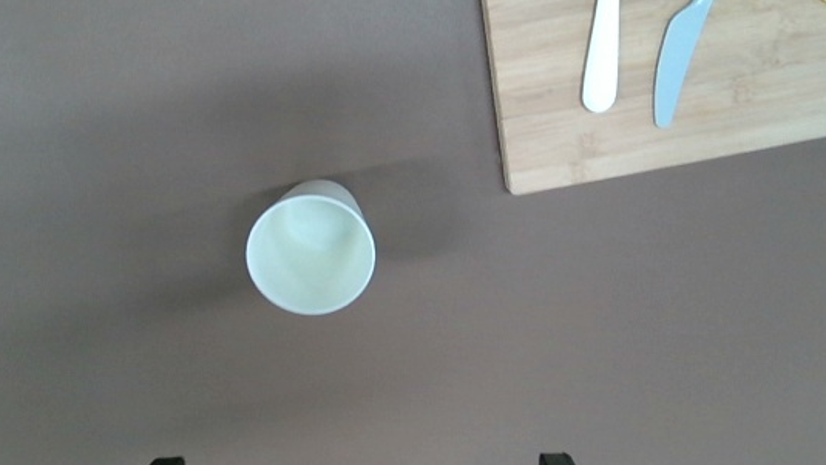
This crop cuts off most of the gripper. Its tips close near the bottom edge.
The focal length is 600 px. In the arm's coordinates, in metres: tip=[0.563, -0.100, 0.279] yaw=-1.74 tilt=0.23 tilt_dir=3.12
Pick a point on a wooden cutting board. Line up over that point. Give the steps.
Wooden cutting board: pixel (553, 57)
Where the gripper would land: (368, 198)
Gap right in the image ≈ 0.124 m
Gap up in the image ≈ 0.096 m
Image right, in the arm's axes = (cos(yaw), sin(yaw)) = (cos(-1.74), sin(-1.74)) = (-0.168, -0.986)
Image up, in the arm's axes = (-sin(yaw), cos(yaw)) = (0.986, -0.168)
Move = gap right · image right + gap up · image up = 0.124 · (-0.168, -0.986) + 0.096 · (0.986, -0.168) = (0.074, -0.138) m
New position = tip + move = (0.563, -0.100) + (0.074, -0.138) = (0.637, -0.238) m
Distance to move = √(0.074² + (-0.138)²) = 0.157 m
Lined up already (within 0.02 m)? 0.157 ≥ 0.02, so no
